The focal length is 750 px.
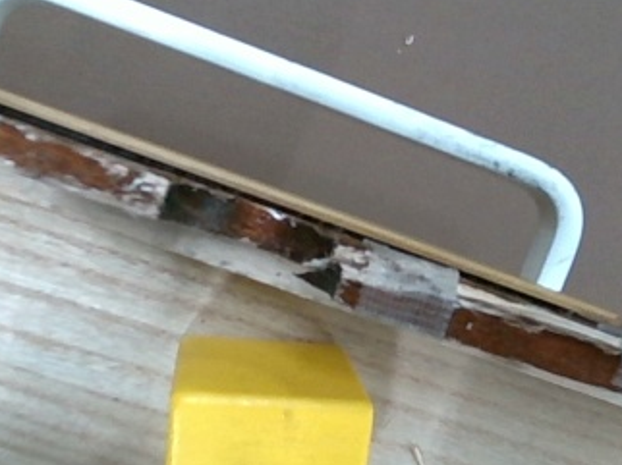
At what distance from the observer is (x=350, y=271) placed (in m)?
0.155

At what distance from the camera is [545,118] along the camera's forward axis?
1.132ft

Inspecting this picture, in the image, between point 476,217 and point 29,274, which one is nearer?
point 29,274

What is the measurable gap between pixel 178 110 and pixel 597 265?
0.210 metres

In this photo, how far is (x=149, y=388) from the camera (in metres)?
0.221

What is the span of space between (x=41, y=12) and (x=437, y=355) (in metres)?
0.217

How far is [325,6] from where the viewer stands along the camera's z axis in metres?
0.325

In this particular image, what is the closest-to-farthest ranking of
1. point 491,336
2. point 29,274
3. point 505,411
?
point 491,336 → point 29,274 → point 505,411

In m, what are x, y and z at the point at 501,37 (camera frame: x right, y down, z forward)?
(0.084, -0.086, 0.336)

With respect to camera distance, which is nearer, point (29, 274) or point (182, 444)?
point (182, 444)

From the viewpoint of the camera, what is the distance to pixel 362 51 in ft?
1.086

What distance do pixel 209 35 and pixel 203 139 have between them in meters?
0.153

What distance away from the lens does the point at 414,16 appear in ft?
1.083

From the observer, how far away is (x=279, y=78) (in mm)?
183

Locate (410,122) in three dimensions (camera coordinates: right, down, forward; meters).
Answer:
(0.025, -0.027, 0.187)

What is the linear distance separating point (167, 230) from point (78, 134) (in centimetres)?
2.7

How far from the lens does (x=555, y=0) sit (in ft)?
1.098

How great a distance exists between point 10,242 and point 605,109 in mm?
266

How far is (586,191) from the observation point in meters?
0.354

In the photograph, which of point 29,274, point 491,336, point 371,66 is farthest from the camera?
point 371,66

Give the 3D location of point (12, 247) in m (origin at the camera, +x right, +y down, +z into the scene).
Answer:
(-0.085, 0.004, 0.210)

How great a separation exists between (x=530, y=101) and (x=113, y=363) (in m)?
0.223

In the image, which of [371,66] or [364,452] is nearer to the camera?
[364,452]
